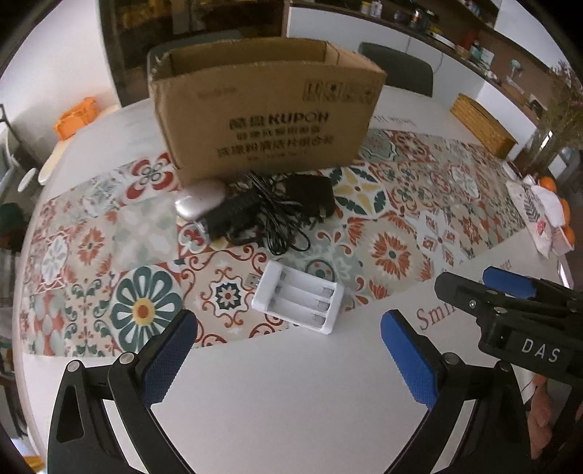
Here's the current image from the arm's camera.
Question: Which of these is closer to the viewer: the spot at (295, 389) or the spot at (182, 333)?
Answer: the spot at (182, 333)

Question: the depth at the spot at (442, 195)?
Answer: 0.301 m

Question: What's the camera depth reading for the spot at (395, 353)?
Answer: 0.086 m

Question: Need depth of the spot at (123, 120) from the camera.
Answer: 0.350 m

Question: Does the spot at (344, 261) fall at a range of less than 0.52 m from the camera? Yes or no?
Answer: yes

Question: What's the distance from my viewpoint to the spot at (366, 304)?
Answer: 0.209 m

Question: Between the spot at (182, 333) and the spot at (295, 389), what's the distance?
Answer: 0.128 m

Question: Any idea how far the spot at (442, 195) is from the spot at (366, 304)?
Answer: 0.245 m

